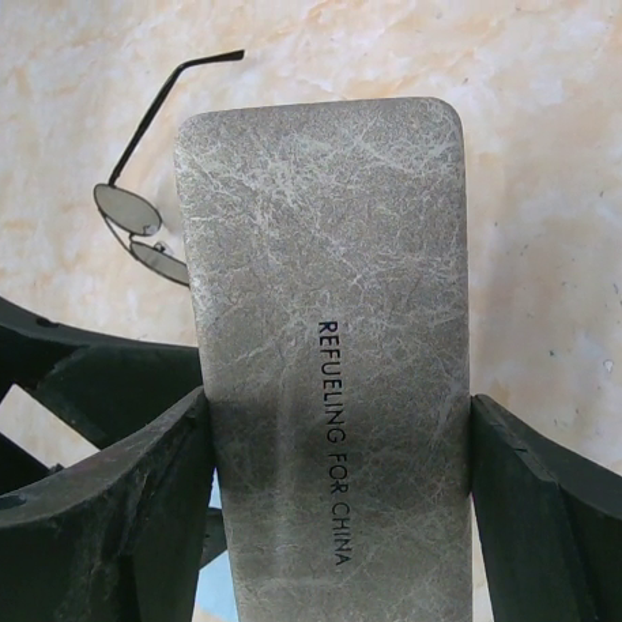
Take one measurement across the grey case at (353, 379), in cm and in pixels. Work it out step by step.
True size ~ 6.1 cm
Endpoints: (206, 387), (467, 374)
Size in the image = sqrt((467 - 206)**2 + (387 - 374)**2) = 261 px
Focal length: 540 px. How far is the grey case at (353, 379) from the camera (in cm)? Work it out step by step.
Depth = focal length * true size / size in the image = 540 * 6.1 / 261 = 12.6 cm
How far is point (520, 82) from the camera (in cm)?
29.0
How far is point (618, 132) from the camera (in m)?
0.260
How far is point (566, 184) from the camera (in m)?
0.269
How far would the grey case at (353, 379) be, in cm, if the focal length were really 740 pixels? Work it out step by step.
Depth = focal length * true size / size in the image = 740 * 6.1 / 261 = 17.3 cm
